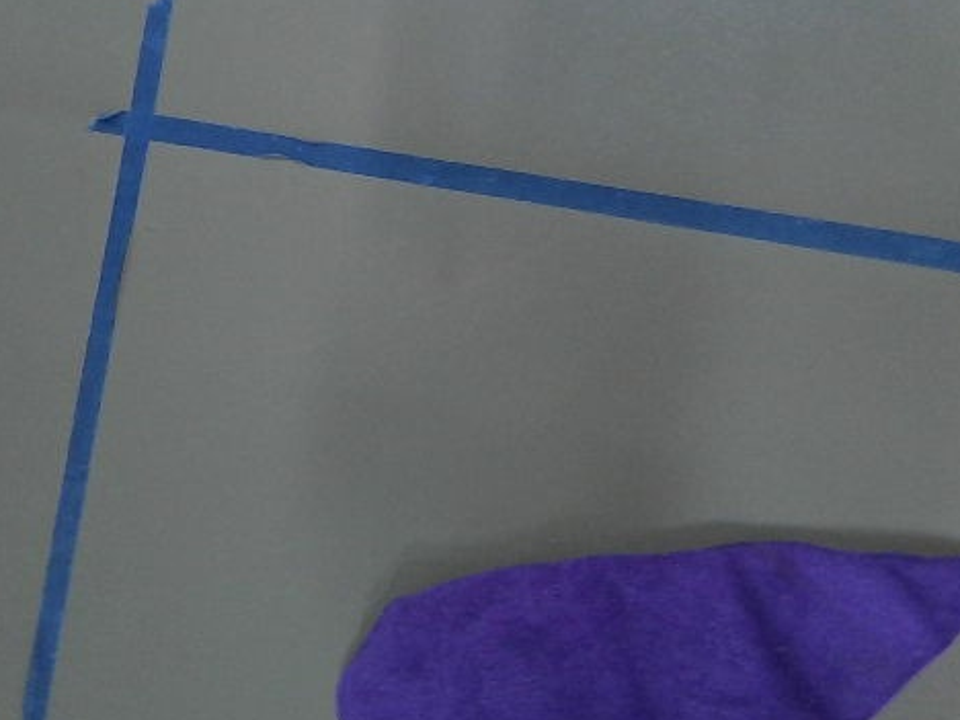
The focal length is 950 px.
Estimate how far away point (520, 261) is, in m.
0.328
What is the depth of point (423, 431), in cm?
33.2
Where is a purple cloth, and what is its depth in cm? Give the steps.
Position in the image: (739, 651)
Edge pixels: (357, 653), (938, 653)
Span in pixels = 938 − 357 = 581 px
Actual span ≈ 18.2 cm
Depth = focal length × actual span / span in pixels = 950 × 18.2 / 581 = 29.8 cm
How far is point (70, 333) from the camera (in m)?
0.352
